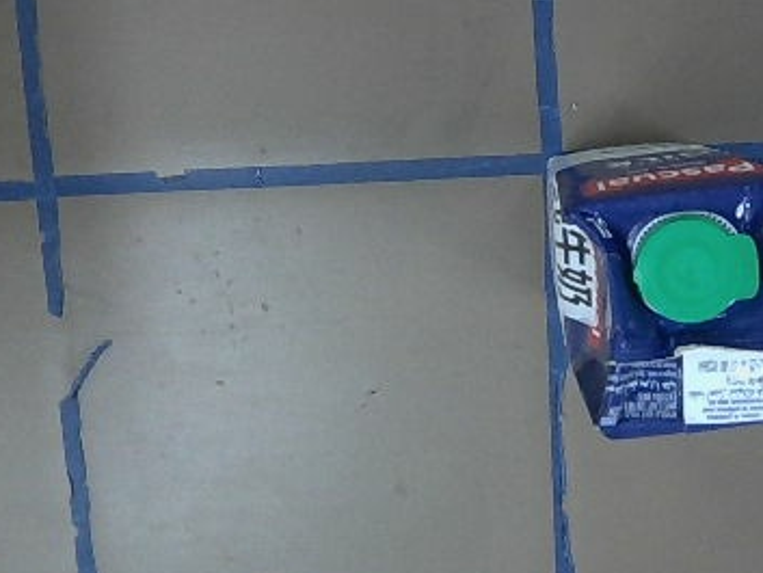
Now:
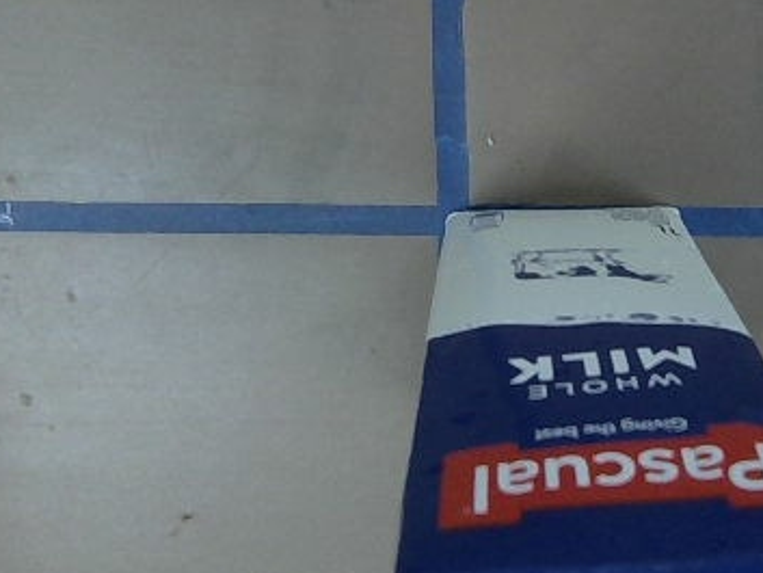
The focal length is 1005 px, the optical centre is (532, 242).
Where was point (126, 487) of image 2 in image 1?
[331, 370]
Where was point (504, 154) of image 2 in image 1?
[584, 116]
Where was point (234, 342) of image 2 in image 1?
[407, 258]
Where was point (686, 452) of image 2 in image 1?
[706, 171]
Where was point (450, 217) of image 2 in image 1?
[550, 160]
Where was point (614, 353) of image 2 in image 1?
[665, 162]
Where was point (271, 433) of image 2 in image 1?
[431, 324]
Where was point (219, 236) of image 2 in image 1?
[397, 183]
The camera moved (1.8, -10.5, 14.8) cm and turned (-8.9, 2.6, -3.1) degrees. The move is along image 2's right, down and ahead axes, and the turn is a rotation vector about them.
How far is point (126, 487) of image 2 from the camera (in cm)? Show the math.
In image 1: (331, 370)
Lens distortion: small
Without the rotation = (331, 370) rotated by (8.9, -2.6, 3.1) degrees = (282, 201)
Parallax in y = 201 - 487 = -286 px
Pixels from centre = 201 - 242 = -41 px
Depth = (focal length * move down - pixels from centre * move ahead) / parallax = (1005 * (-10.5) - (-41) * 14.8) / (-286) = (-10552.5 - (-606.8)) / (-286) = -9945.7 / (-286) = 34.8 cm
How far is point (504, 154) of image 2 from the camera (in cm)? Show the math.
In image 1: (584, 116)
Lens distortion: small
Without the rotation = (584, 116) rotated by (8.9, -2.6, 3.1) degrees = (550, -45)
Parallax in y = -45 - 154 = -199 px
Pixels from centre = -45 - 242 = -287 px
Depth = (focal length * move down - pixels from centre * move ahead) / parallax = (1005 * (-10.5) - (-287) * 14.8) / (-199) = (-10552.5 - (-4247.6)) / (-199) = -6304.9 / (-199) = 31.7 cm
